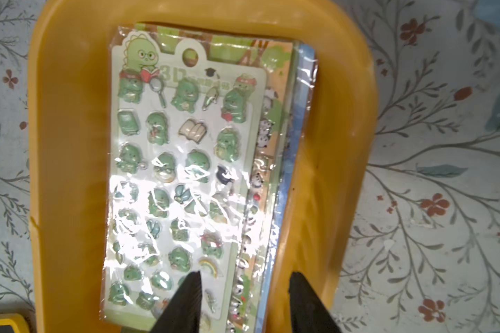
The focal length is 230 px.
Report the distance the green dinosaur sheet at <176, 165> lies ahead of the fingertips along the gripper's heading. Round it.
6 centimeters

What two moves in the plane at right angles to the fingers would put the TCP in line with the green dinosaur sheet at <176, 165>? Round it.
Left: 4 centimeters, then up: 2 centimeters

